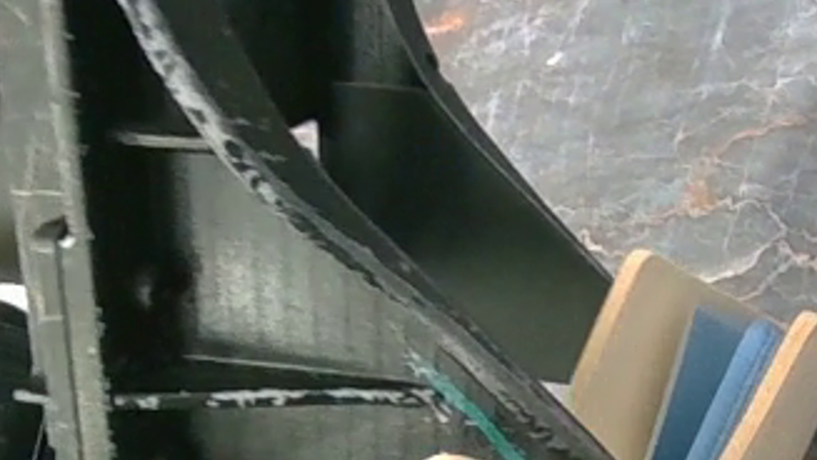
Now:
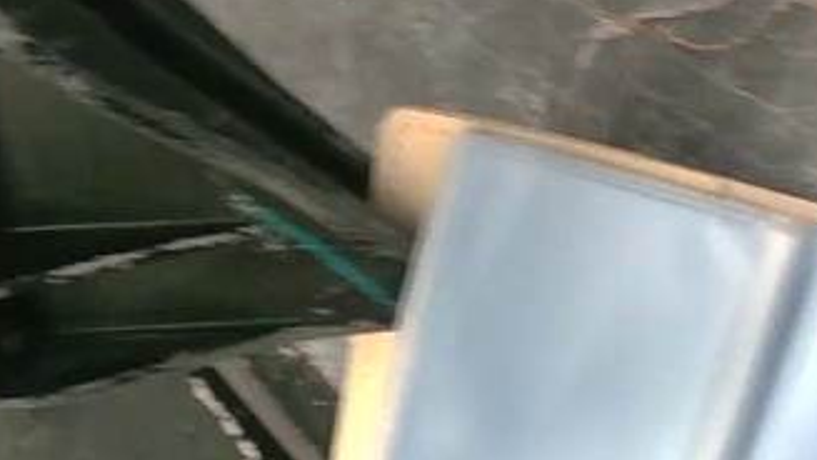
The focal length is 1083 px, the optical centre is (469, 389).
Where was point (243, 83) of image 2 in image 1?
moved
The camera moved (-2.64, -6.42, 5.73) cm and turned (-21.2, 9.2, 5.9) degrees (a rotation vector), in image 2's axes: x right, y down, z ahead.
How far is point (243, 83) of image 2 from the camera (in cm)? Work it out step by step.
Match in image 1: it moved, so can't triangulate
Depth ≈ 17.7 cm
